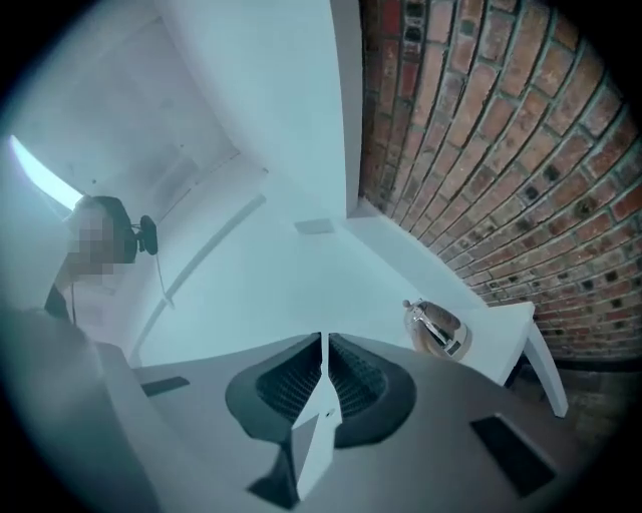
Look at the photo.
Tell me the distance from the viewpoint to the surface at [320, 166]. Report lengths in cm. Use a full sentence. The picture puts the surface at [320, 166] at a depth of 59.8cm.
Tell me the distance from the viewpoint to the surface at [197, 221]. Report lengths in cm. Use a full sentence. The picture puts the surface at [197, 221] at a depth of 112.6cm.
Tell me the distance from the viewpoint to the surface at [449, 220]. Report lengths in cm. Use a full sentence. The picture puts the surface at [449, 220] at a depth of 44.6cm.
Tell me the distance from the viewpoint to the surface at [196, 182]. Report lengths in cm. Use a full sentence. The picture puts the surface at [196, 182] at a depth of 130.9cm.
